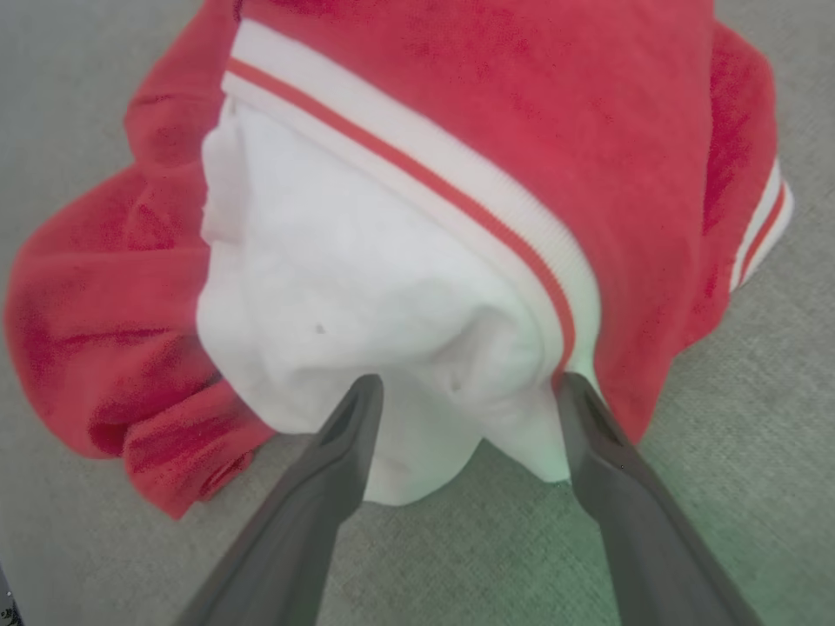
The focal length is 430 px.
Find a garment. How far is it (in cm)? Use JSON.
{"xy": [493, 211], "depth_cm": 8.5}
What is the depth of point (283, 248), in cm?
9.2
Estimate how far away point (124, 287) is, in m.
0.117
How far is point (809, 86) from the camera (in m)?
0.172
